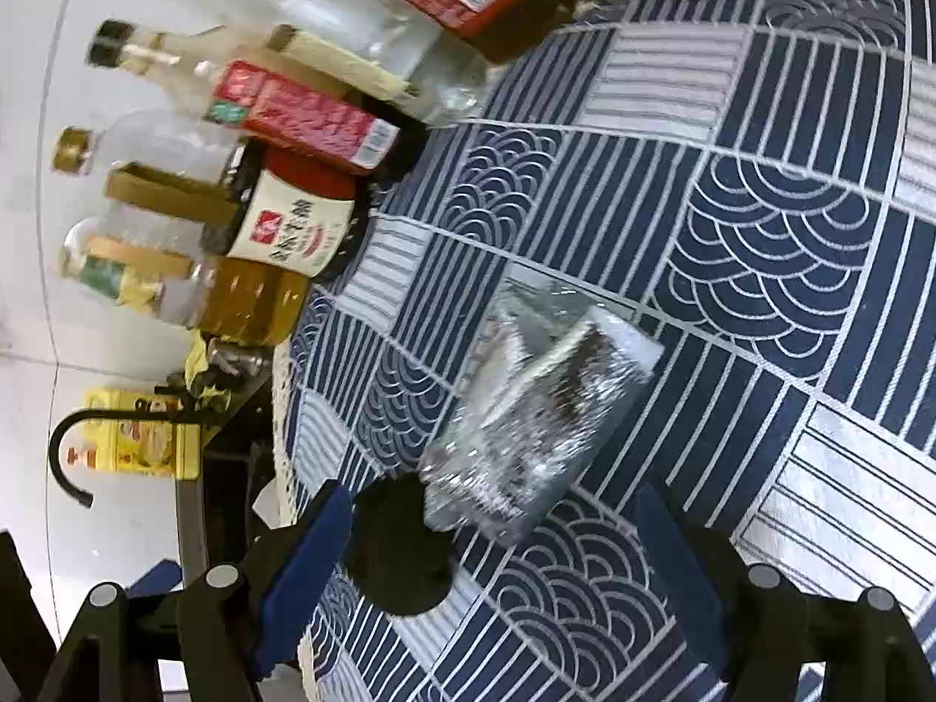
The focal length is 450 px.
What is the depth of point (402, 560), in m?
0.188
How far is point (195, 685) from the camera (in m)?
0.044
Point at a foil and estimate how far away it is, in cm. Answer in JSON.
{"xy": [562, 365], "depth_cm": 12.7}
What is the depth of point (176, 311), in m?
0.331
